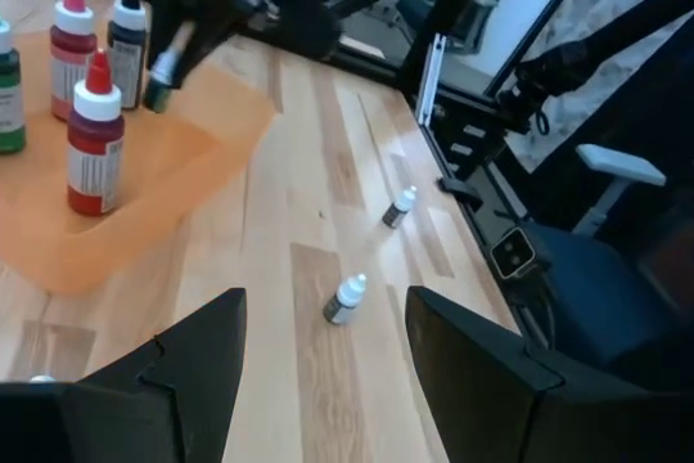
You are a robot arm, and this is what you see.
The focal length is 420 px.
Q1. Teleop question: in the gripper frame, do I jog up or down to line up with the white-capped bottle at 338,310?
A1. down

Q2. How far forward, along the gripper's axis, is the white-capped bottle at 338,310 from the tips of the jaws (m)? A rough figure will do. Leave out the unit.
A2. 0.18

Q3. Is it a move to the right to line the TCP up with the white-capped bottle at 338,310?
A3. yes

